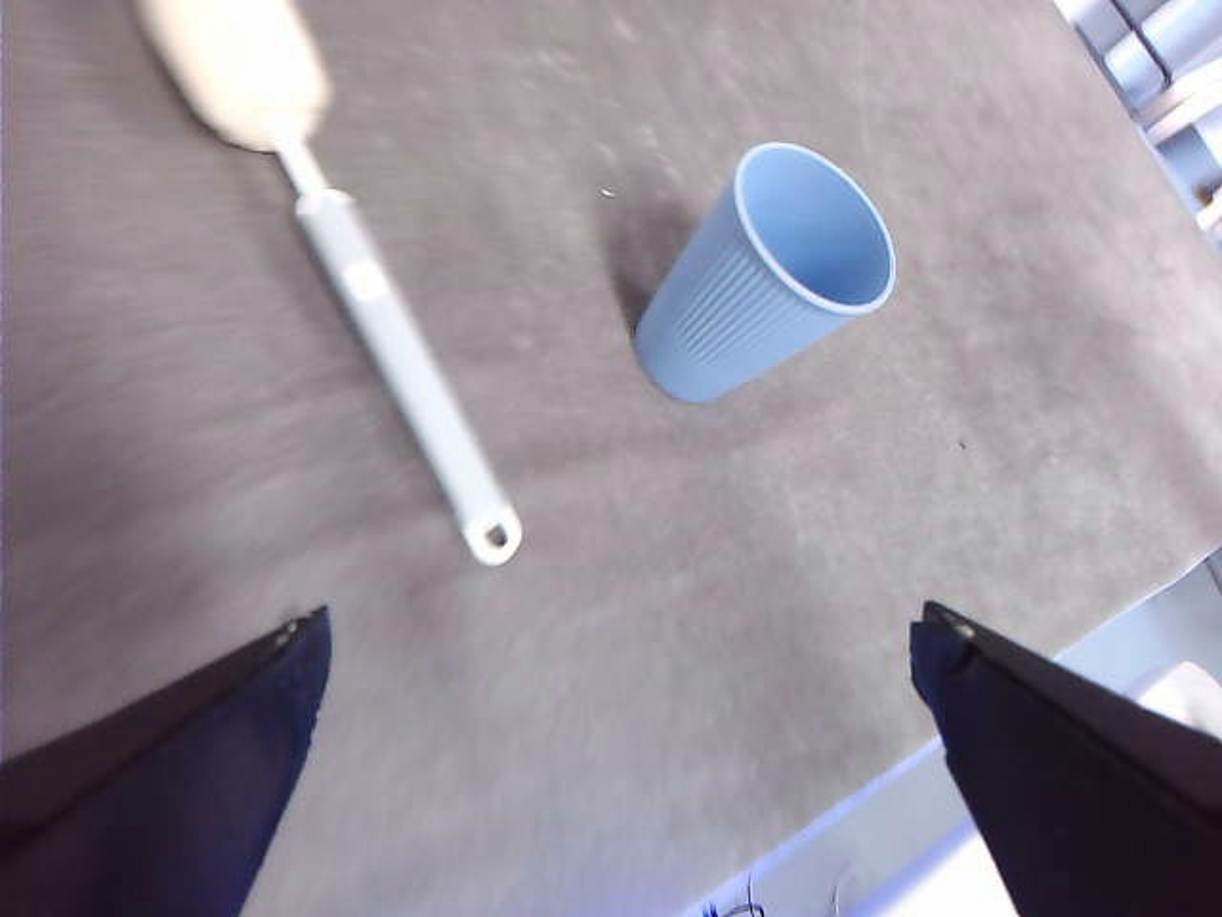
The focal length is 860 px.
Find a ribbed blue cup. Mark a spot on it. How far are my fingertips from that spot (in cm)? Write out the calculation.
Where the fingertips would meet: pixel (624, 635), depth ≈ 13.3 cm
Ribbed blue cup: pixel (774, 306), depth ≈ 34.5 cm
Forward = object depth - fingertip depth = 34.5 - 13.3 = 21.2 cm
Right of the fingertips ≈ 5.9 cm
Down from the fingertips ≈ -8.8 cm
Total distance = sqrt(forward^2 + right^2 + down^2) = sqrt(21.2^2 + 5.9^2 + (-8.8)^2) = 23.7 cm
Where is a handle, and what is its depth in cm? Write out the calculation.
Pixel: (489, 524)
Edges: (315, 190), (508, 559)
Size in the image = sqrt((508 - 315)^2 + (559 - 190)^2) = 416 px
Real size ≈ 17.0 cm
Depth = focal length * real size / size in the image = 860 * 17.0 / 416 = 35.1 cm
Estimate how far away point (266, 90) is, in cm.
34.7
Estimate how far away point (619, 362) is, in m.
0.422
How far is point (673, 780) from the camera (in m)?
0.344
